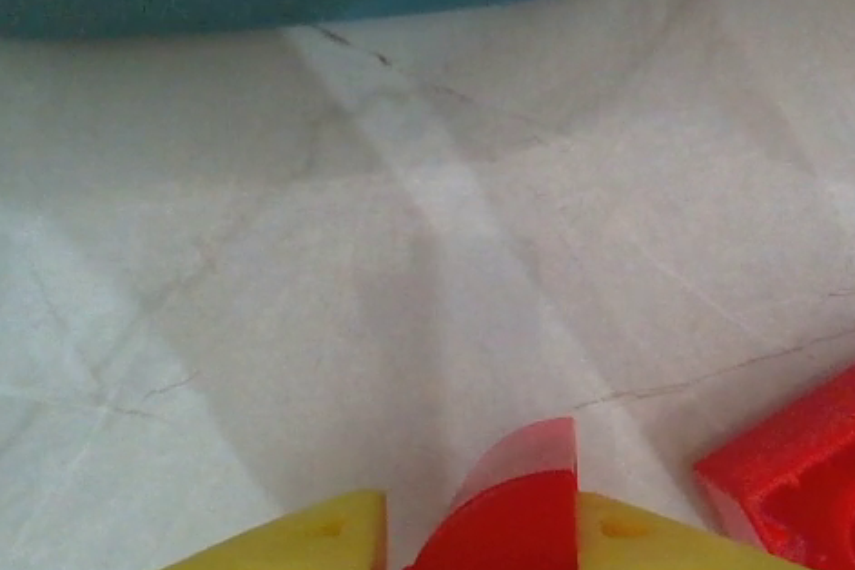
Please report the distance between the lens and the small red lego at (509, 549).
That's 7.4 centimeters.
To get my fingers lined up with the small red lego at (509, 549), which way and how far do I move sideways?
0.3 centimeters right to line up with the small red lego at (509, 549).
